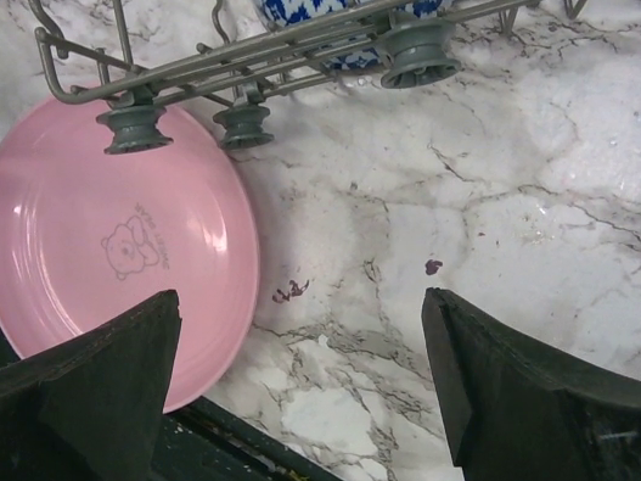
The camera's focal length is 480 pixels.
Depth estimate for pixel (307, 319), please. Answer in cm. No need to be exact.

28 cm.

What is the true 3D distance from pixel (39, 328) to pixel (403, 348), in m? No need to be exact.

About 0.24 m.

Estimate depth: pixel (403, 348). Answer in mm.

265 mm.

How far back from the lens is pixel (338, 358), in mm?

Its depth is about 276 mm.

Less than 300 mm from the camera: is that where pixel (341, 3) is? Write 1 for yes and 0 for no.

1

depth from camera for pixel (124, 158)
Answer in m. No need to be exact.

It's about 0.30 m away.

